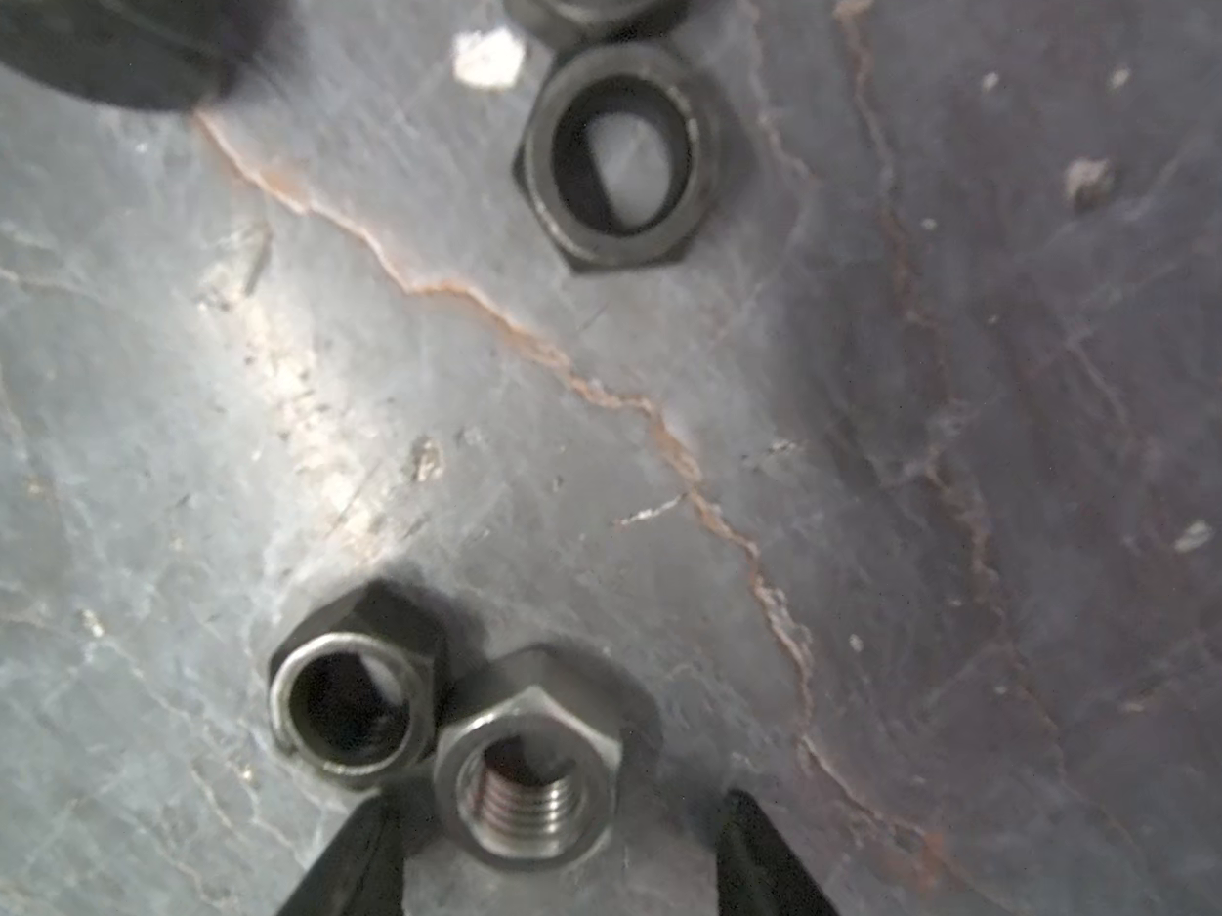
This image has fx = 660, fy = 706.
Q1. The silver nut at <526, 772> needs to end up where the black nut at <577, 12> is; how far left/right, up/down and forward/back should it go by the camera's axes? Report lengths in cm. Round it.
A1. Right 1 centimeter, up 8 centimeters and back 3 centimeters.

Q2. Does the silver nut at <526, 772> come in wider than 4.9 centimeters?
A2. No.

